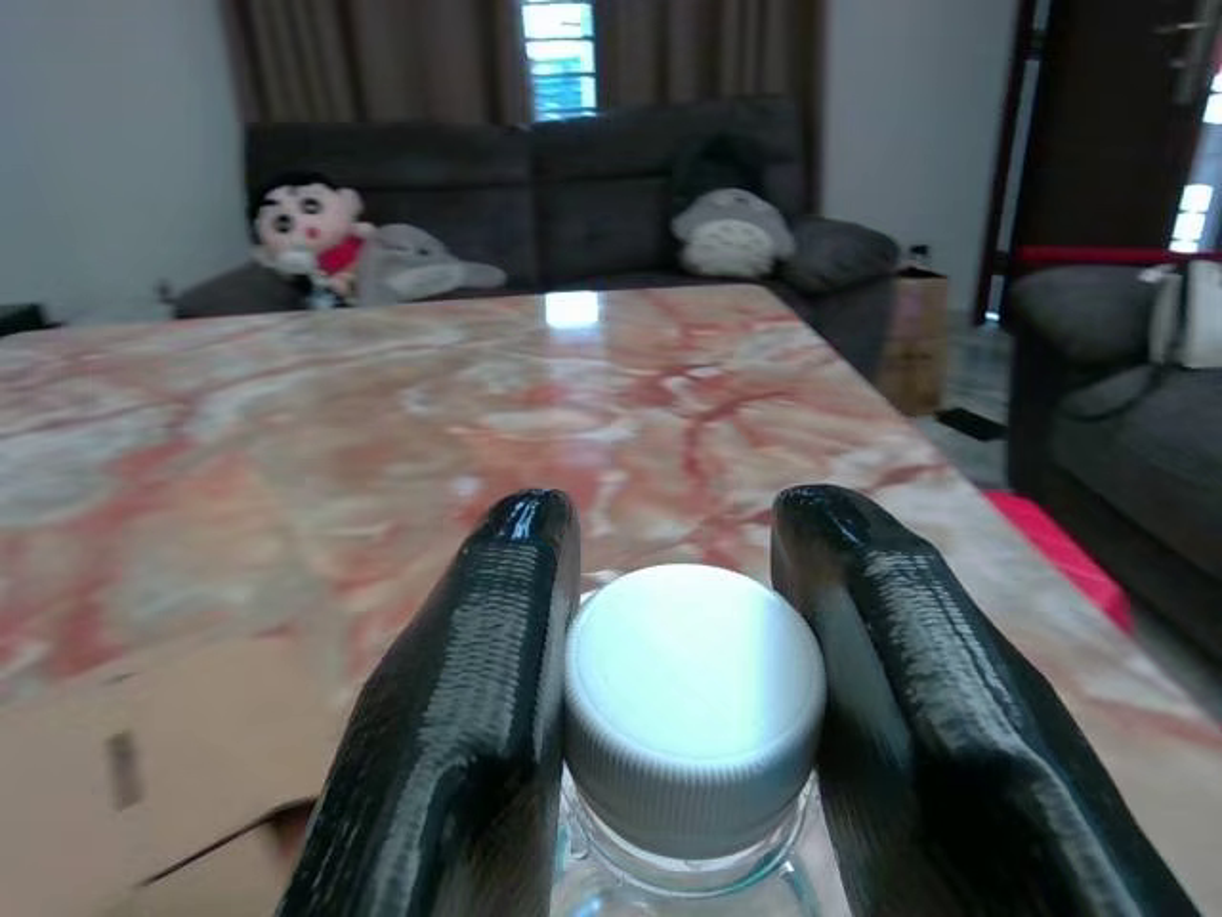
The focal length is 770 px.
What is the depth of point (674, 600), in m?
0.09
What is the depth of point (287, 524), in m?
0.41
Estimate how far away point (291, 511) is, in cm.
41.8
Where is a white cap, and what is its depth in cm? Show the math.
Location: (694, 667)
Edges: (695, 566), (695, 856)
Apparent span = 856 - 566 = 290 px
Real span: about 3.0 cm
Depth = focal length * real span / apparent span = 770 * 3.0 / 290 = 8.0 cm
